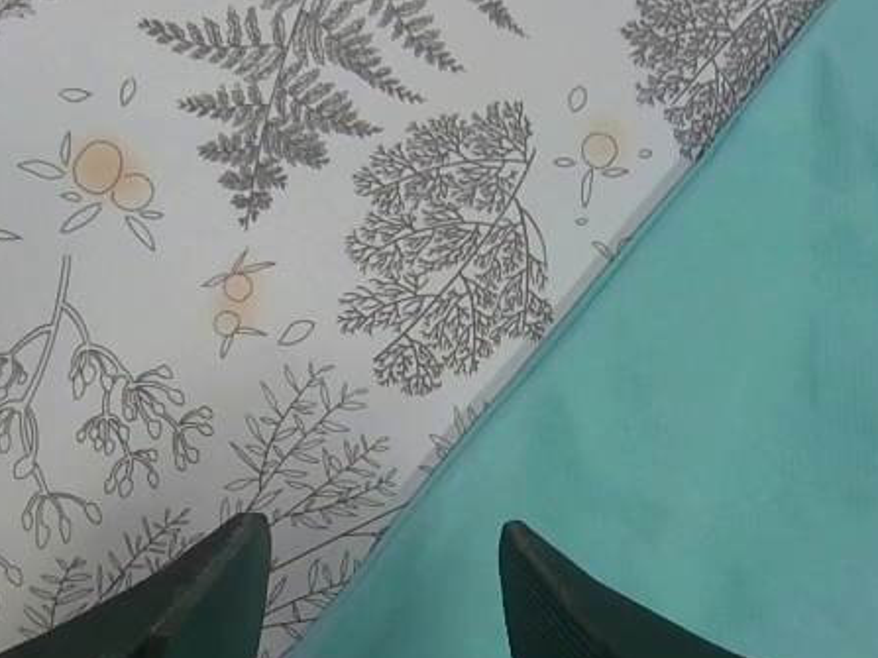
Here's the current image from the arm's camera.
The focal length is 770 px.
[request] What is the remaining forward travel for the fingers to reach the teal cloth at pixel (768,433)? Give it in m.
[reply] 0.045 m
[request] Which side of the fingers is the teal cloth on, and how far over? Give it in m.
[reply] 0.098 m right
